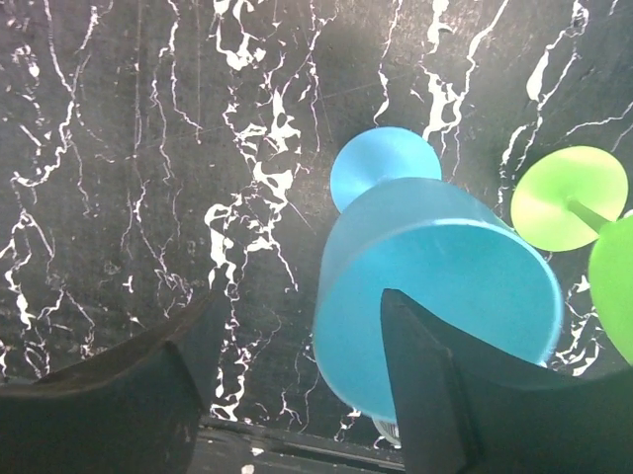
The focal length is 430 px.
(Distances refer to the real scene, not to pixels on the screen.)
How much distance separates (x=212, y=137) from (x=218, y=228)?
0.220 ft

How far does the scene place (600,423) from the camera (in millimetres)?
43

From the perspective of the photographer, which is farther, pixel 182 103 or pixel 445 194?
pixel 182 103

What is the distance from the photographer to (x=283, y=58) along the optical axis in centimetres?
26.4

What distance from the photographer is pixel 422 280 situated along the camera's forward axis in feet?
0.702

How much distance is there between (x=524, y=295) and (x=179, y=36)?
0.240m

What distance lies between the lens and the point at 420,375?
96 millimetres

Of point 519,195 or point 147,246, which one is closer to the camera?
point 519,195

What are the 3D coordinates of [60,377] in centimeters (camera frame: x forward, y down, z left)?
(7.4, 2.5, 4.5)

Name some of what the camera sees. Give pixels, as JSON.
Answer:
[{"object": "blue glass", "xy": [437, 286]}]

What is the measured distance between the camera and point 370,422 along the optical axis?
392 millimetres

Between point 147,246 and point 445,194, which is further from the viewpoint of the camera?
point 147,246

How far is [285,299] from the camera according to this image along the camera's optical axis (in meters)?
0.339

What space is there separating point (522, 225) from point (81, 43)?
315 mm

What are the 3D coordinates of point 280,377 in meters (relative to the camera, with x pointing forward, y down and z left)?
(0.375, 0.124, 0.032)

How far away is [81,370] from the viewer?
76 millimetres

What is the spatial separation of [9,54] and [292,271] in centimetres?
23.7

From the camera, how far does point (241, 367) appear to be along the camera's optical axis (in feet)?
1.220
